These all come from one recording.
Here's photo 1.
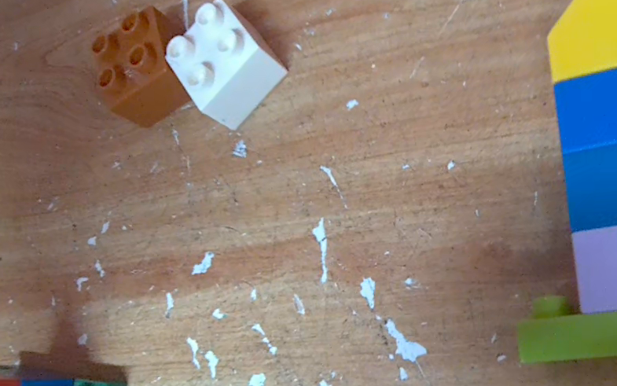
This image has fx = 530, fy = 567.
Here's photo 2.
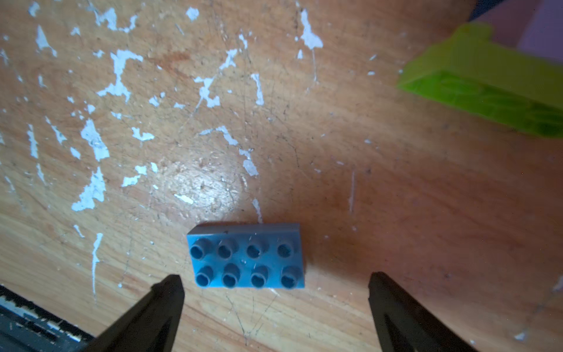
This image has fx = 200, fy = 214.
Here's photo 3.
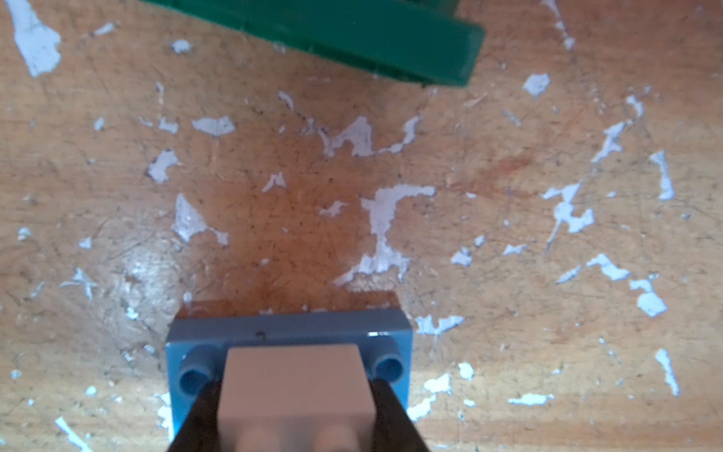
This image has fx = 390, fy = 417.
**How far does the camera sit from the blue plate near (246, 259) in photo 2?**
10.8 centimeters

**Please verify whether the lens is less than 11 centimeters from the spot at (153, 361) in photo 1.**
no

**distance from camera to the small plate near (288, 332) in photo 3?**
10.0 centimeters

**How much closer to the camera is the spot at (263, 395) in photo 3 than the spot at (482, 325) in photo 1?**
7.7 centimeters

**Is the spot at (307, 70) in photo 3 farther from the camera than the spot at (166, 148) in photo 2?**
no

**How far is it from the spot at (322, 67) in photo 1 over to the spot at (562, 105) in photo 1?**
10.8 centimeters

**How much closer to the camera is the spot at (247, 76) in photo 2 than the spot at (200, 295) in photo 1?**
12.2 centimeters

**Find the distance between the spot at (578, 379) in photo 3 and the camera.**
14.1 centimeters

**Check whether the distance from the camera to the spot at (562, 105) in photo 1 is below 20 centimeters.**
yes

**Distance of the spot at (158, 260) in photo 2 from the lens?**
13.1 centimeters

